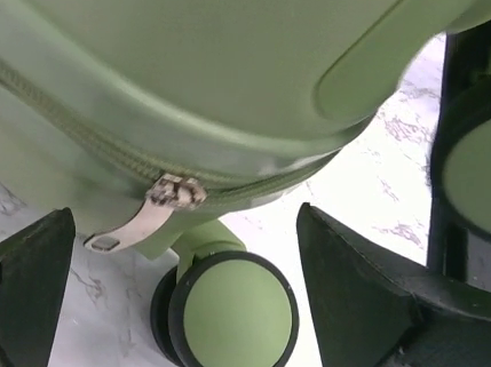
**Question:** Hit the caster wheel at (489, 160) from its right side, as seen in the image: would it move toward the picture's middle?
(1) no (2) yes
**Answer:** 2

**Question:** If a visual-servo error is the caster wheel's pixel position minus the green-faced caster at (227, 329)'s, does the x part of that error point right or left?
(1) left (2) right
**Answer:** 2

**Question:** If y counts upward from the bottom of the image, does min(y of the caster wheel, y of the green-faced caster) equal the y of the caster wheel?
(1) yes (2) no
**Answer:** 2

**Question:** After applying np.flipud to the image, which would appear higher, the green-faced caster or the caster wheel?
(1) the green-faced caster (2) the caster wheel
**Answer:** 1

